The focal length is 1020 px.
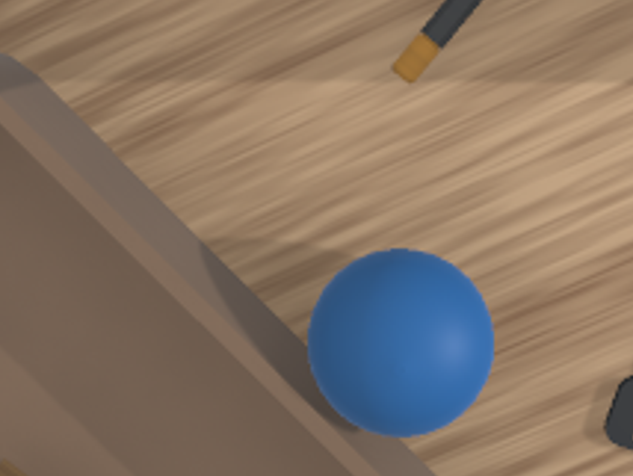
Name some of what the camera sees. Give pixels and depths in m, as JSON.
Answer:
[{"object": "tray", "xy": [66, 365], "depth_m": 0.279}, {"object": "ball", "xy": [400, 341], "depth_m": 0.226}]

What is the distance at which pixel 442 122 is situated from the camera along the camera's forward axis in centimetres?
26.1

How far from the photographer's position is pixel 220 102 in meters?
0.265

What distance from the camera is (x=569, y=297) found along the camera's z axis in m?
0.266

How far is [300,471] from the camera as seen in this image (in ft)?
0.911

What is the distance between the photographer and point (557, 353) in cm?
26.9

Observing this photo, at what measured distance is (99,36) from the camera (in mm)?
265

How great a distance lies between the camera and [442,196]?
264 mm
